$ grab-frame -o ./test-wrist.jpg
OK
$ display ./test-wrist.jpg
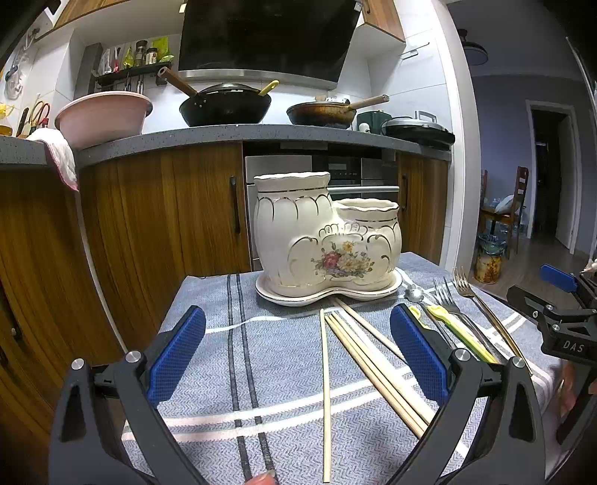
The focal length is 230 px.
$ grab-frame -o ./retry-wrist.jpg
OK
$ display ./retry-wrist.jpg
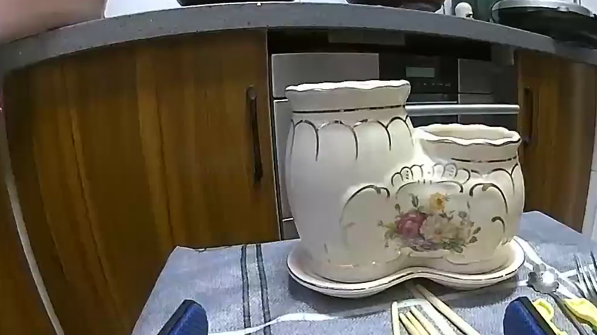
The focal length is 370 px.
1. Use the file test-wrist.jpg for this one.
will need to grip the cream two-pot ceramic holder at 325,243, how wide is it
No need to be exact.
16 cm
